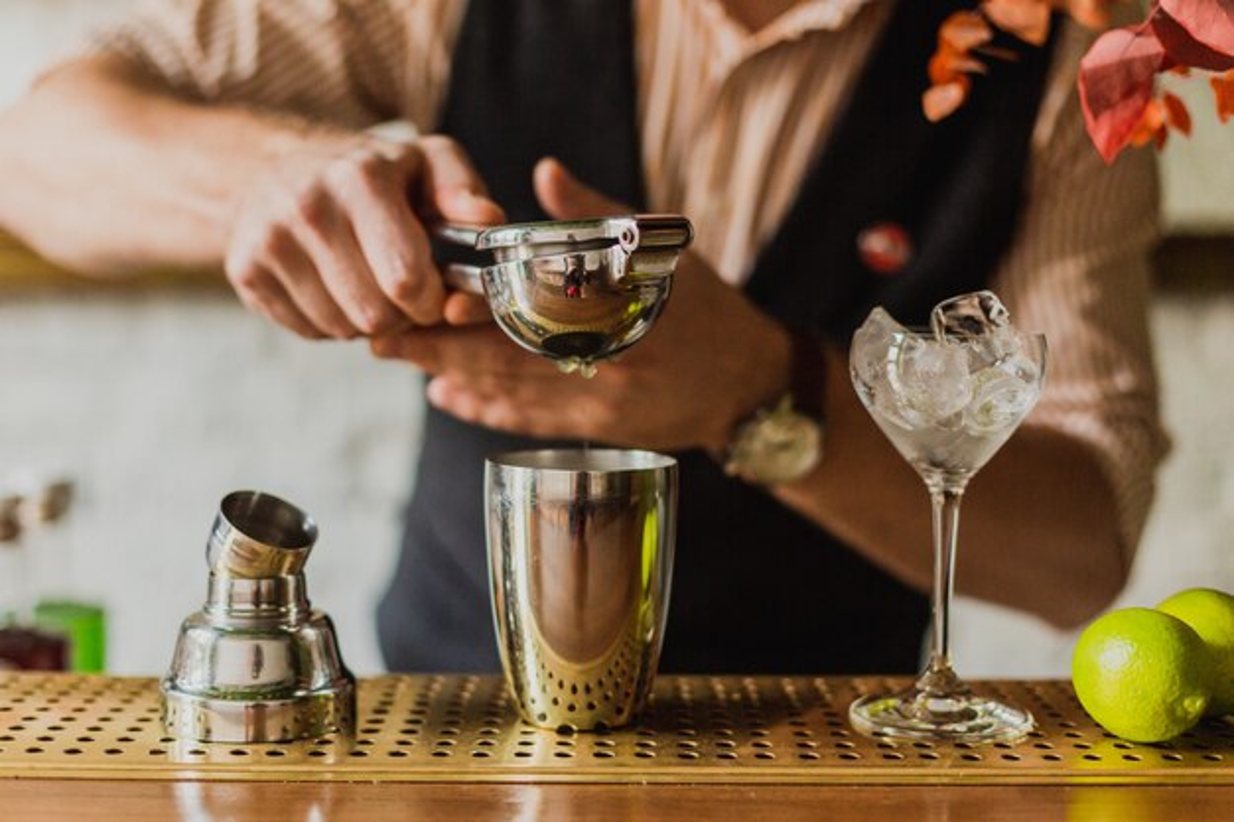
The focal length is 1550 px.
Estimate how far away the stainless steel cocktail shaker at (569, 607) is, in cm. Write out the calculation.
Opposite edges: (579, 449), (581, 732)
True size: about 18.1 cm
Apparent size = sqrt((581 - 579)^2 + (732 - 449)^2) = 283 px
Depth = focal length * true size / apparent size = 1550 * 18.1 / 283 = 99.1 cm
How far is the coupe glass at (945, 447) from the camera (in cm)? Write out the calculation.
Opposite edges: (945, 338), (945, 740)
True size: about 25.2 cm
Apparent size = 740 - 338 = 402 px
Depth = focal length * true size / apparent size = 1550 * 25.2 / 402 = 97.2 cm
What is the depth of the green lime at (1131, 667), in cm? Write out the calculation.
Opposite edges: (1071, 678), (1209, 678)
True size: about 8.6 cm
Apparent size = 1209 - 1071 = 138 px
Depth = focal length * true size / apparent size = 1550 * 8.6 / 138 = 96.6 cm
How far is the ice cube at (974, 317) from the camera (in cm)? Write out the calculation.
Opposite edges: (929, 325), (1007, 309)
True size: about 5.1 cm
Apparent size = sqrt((1007 - 929)^2 + (325 - 309)^2) = 80 px
Depth = focal length * true size / apparent size = 1550 * 5.1 / 80 = 98.8 cm
